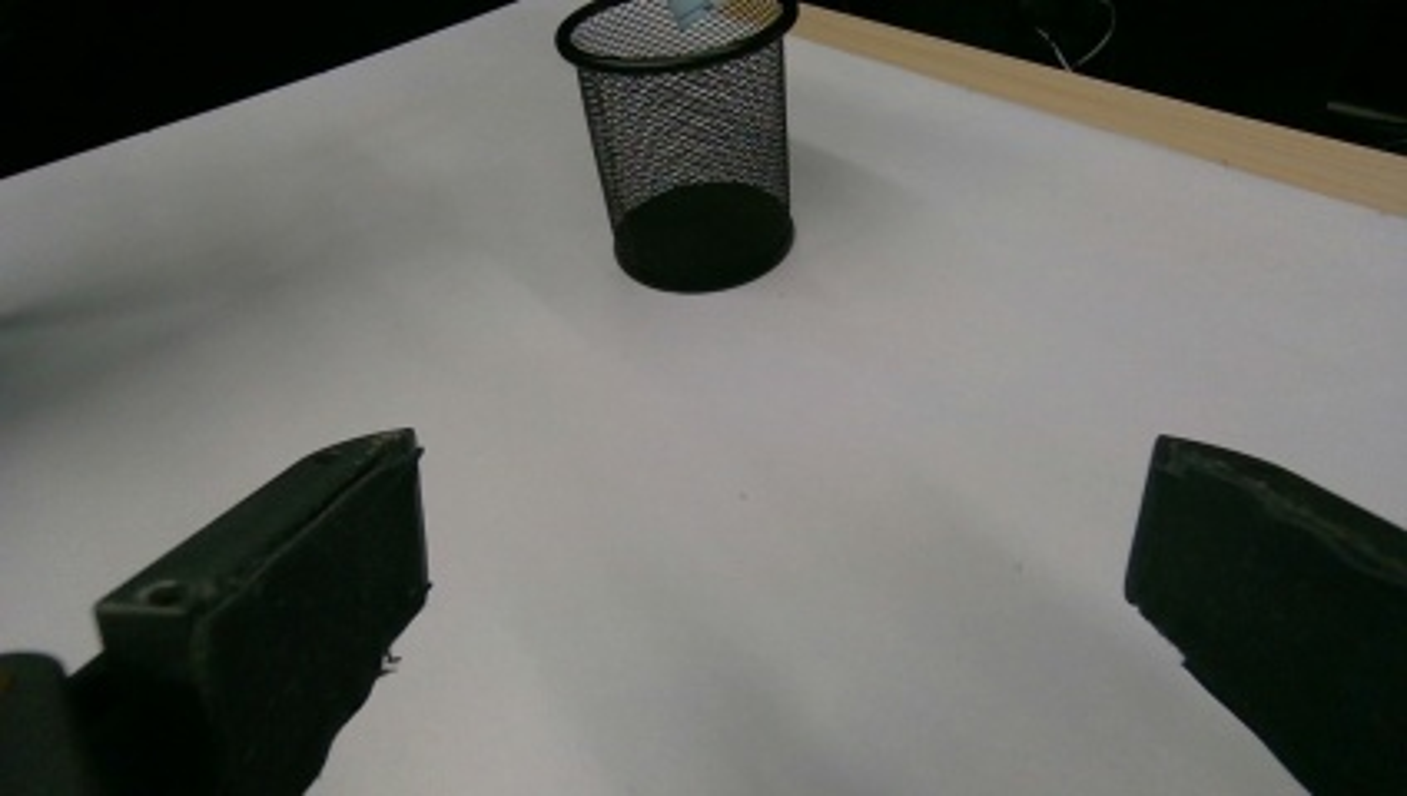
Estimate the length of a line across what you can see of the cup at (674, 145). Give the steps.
Real size ≈ 7.6 cm
Edges: (595, 145), (788, 145)
Size in the image = 788 − 595 = 193 px
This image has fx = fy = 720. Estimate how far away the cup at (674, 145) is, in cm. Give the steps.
Distance from the camera = focal length × real size ÷ size in the image = 720 × 7.6 ÷ 193 = 28.4 cm
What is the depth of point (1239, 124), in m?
0.38
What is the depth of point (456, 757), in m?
0.19
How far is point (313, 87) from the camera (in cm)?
54.1
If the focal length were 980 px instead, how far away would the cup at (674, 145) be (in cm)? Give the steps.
Distance from the camera = focal length × real size ÷ size in the image = 980 × 7.6 ÷ 193 = 38.6 cm
